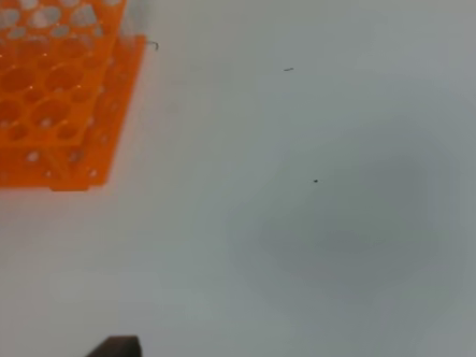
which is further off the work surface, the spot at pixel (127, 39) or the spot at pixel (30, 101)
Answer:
The spot at pixel (30, 101)
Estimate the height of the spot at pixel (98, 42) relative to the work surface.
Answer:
Around 5.7 cm
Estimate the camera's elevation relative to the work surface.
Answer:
Around 36.2 cm
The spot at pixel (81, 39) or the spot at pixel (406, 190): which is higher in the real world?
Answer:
The spot at pixel (81, 39)
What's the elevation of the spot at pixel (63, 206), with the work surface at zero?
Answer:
Around 0.0 cm
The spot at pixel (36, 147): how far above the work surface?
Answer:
Around 5.7 cm
